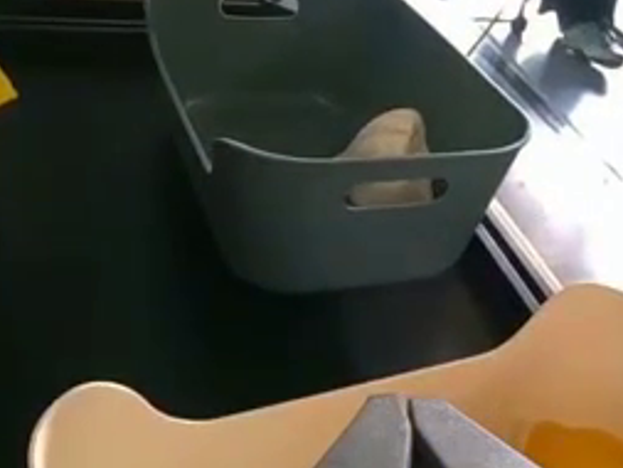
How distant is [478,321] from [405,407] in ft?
0.90

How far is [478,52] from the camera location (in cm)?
292.2

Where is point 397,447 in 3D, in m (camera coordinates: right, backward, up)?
(0.009, -0.084, -0.023)

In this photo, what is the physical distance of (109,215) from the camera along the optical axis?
0.39 m

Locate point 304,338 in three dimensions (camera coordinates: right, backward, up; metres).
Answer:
(-0.003, -0.339, -0.045)

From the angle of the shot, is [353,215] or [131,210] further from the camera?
[131,210]

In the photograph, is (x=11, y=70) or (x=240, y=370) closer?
(x=240, y=370)

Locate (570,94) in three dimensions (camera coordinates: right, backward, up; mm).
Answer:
(898, -2771, 478)

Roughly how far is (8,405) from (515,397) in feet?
0.59

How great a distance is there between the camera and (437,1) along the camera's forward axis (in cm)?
322.1

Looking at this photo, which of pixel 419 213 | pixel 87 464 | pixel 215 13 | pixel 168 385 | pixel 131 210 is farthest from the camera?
pixel 215 13

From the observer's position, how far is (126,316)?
0.34 m

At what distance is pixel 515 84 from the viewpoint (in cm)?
277.0

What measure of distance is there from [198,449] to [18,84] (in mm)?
331

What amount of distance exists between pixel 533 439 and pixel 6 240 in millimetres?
245

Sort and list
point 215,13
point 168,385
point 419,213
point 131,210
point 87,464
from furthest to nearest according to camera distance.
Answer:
point 215,13, point 131,210, point 419,213, point 168,385, point 87,464

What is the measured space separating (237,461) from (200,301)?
0.411 ft

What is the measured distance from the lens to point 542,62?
2.97 meters

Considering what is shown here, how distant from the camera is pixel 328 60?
0.49 metres

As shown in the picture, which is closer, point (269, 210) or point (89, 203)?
point (269, 210)

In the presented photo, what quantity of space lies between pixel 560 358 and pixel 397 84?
0.23 m

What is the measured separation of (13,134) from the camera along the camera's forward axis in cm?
43.9

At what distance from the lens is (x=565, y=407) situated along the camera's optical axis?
0.879 feet
